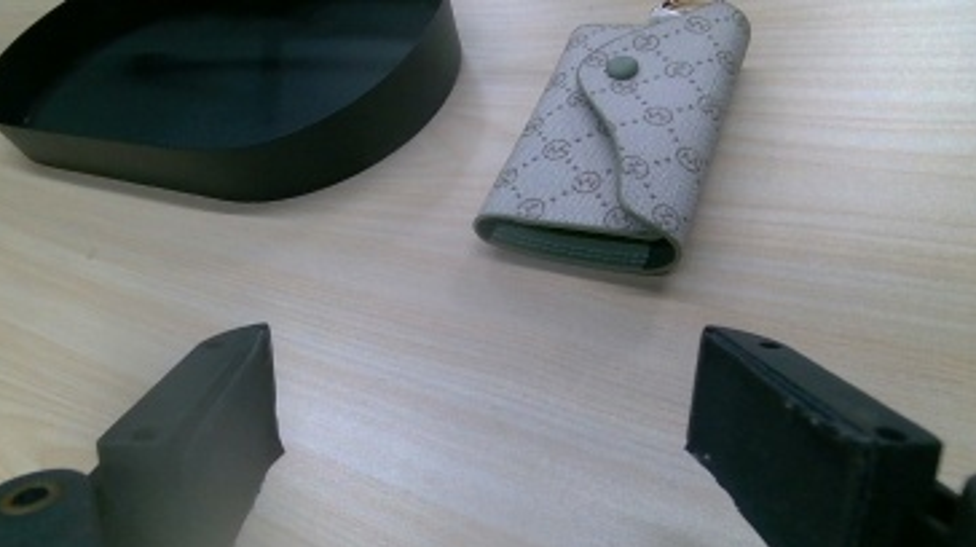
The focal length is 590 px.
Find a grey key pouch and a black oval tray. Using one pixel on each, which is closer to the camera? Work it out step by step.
Grey key pouch: at (596, 194), depth: about 17.3 cm
Black oval tray: at (239, 100), depth: about 29.7 cm
Compare the depths: 17.3 < 29.7
Answer: grey key pouch
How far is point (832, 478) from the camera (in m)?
0.066
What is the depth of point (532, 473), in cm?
15.3
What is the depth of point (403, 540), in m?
0.152
